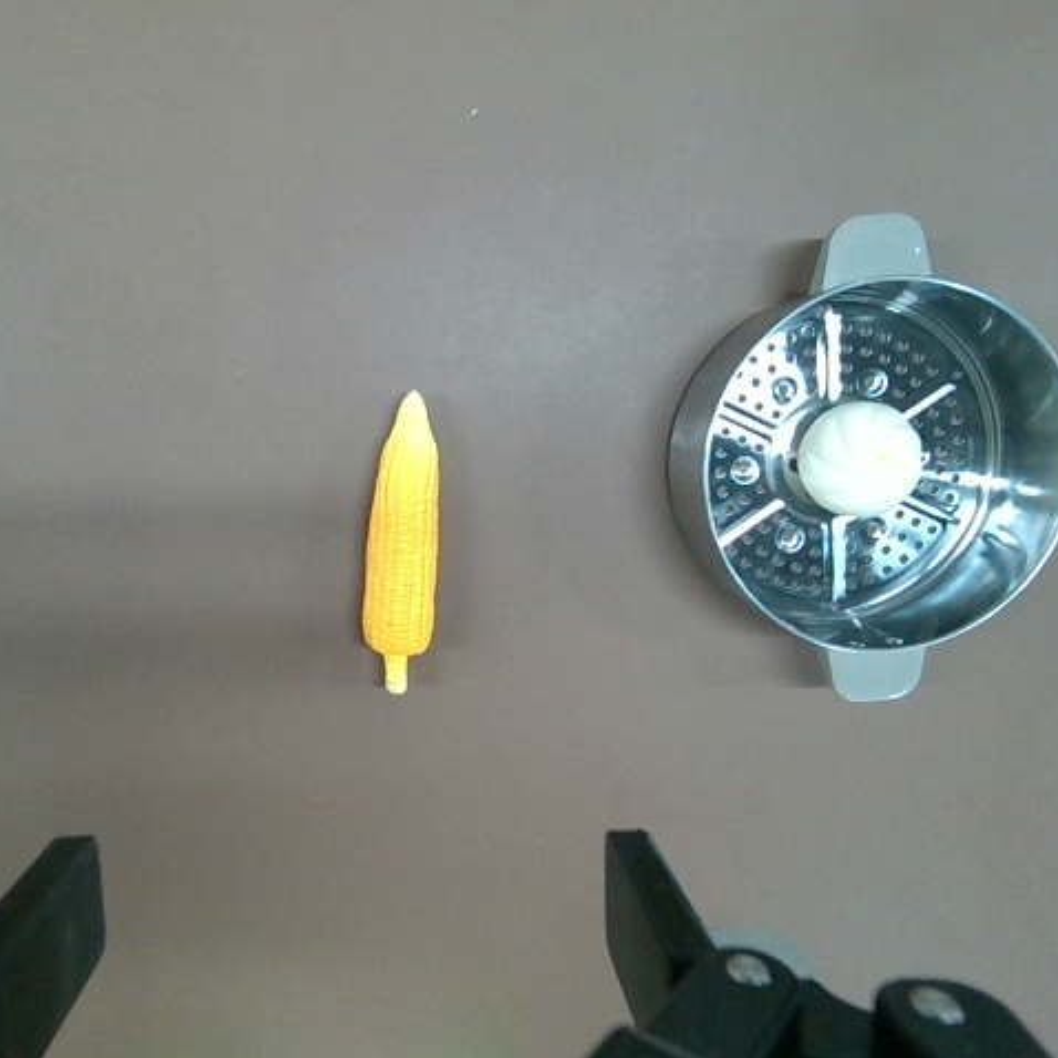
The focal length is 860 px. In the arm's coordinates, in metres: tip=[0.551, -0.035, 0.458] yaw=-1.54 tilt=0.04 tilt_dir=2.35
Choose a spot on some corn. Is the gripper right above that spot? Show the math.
Corn: pixel (399, 574)
Going straight down, the gripper lands at: (407, 535)
Error right in the image ~ -0.007 m
Error up in the image ~ -0.027 m
Image right, in the arm's axes = (cos(yaw), sin(yaw)) = (cos(-1.54), sin(-1.54)) = (0.031, -1.000)
Image up, in the arm's axes = (-sin(yaw), cos(yaw)) = (1.000, 0.031)
Move = error right * image right + error up * image up = -0.007 * (0.031, -1.000) + (-0.027) * (1.000, 0.031) = (-0.027, 0.006) m
New position = tip + move = (0.551, -0.035) + (-0.027, 0.006) = (0.524, -0.029) m
Distance to move = sqrt((-0.027)**2 + 0.006**2) = 0.028 m
Lined up (within 0.02 m)? 0.028 >= 0.02, so no
